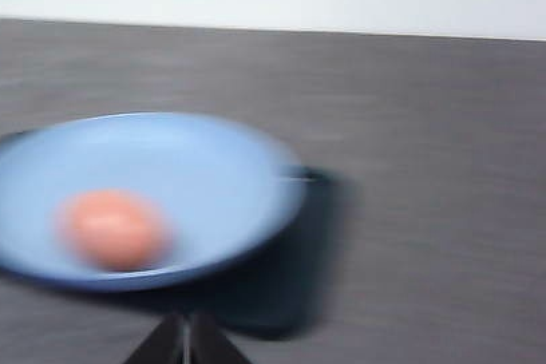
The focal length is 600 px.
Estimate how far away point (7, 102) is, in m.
0.57
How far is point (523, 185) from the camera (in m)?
0.41
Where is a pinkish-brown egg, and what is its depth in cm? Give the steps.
Pixel: (111, 226)
Endpoints: (62, 230), (166, 230)
Apparent span = 166 - 62 = 104 px
Physical span ≈ 5.7 cm
Distance = focal length × physical span / apparent span = 600 × 5.7 / 104 = 32.9 cm
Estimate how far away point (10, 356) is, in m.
0.29
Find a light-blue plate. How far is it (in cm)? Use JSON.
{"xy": [221, 182], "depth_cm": 40.1}
